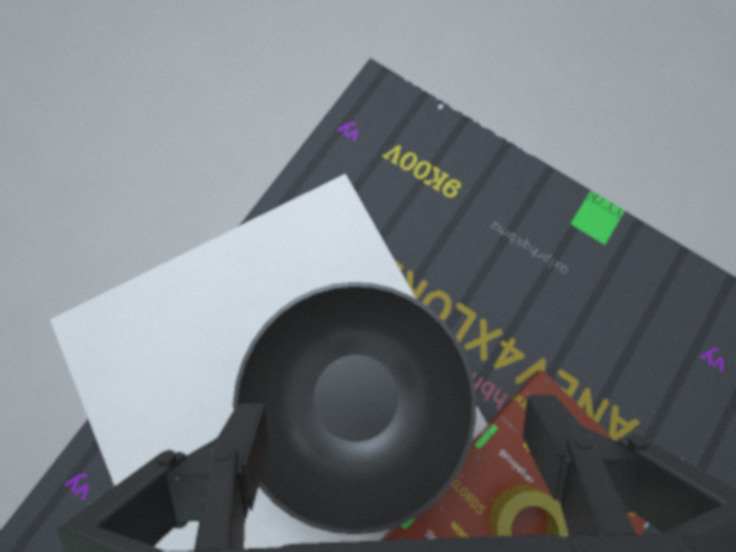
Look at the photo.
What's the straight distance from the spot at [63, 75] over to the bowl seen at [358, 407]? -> 1.61 meters.
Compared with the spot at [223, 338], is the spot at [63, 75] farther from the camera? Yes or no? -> Yes.
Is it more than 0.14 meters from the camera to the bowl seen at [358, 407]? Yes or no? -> Yes.
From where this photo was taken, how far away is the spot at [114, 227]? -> 1.32 meters.
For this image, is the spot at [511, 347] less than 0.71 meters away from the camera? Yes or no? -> Yes.
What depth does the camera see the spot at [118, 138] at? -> 1.38 meters.
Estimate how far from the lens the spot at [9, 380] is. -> 1.22 meters.
